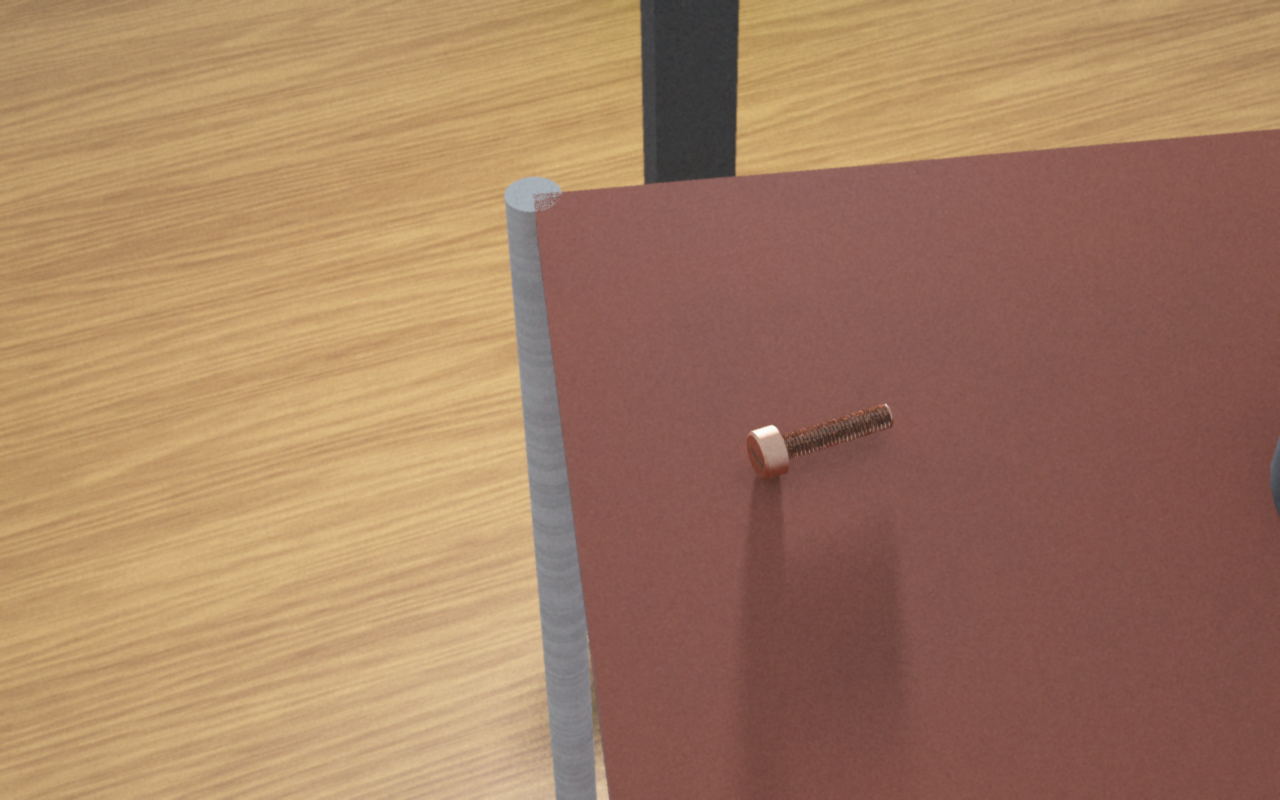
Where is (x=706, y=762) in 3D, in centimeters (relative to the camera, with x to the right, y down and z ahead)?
(1.1, 5.9, 30.9)

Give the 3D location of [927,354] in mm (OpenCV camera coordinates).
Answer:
(58, -9, 379)

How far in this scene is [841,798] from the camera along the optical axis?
0.994 feet

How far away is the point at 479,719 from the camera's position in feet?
6.648

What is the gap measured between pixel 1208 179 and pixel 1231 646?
5.27 inches

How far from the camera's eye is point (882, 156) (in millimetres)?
2742

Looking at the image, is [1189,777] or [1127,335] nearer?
[1189,777]

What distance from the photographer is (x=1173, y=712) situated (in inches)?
12.36

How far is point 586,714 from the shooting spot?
54.4 cm

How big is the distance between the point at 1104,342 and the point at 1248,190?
2.51 inches

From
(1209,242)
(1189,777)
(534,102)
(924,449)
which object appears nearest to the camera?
(1189,777)

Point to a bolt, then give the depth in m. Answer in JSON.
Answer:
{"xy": [811, 439], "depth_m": 0.353}

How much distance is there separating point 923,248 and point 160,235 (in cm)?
236.1

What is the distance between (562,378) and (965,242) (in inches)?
3.72

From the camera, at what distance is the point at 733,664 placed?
0.323 metres

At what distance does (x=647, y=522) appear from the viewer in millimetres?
347

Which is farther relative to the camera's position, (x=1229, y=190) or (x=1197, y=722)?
(x=1229, y=190)

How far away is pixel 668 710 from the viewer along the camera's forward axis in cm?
31.6
